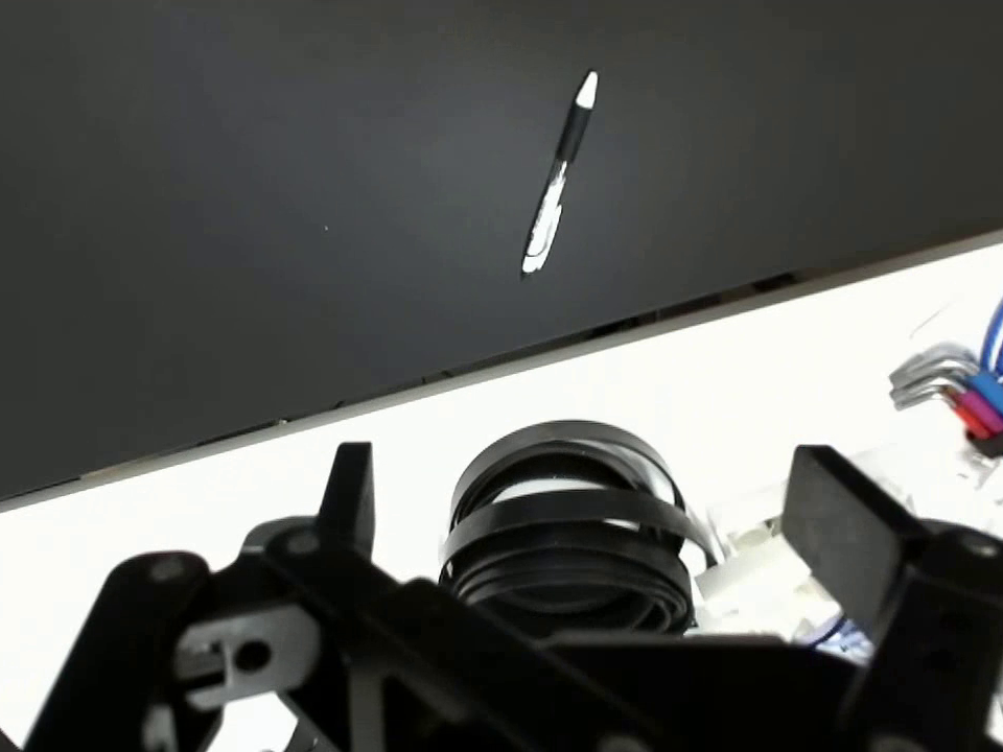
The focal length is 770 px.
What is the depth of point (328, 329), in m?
0.55
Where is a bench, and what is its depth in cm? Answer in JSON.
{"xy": [135, 210], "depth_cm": 50.0}
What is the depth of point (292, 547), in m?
0.11
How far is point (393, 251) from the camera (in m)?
0.52
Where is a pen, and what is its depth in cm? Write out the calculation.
Pixel: (558, 178)
Edges: (529, 275), (592, 68)
Apparent span = sqrt((592 - 529)^2 + (275 - 68)^2) = 216 px
Actual span ≈ 13.6 cm
Depth = focal length * actual span / apparent span = 770 * 13.6 / 216 = 48.5 cm
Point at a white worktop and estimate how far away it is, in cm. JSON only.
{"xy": [63, 533], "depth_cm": 65.7}
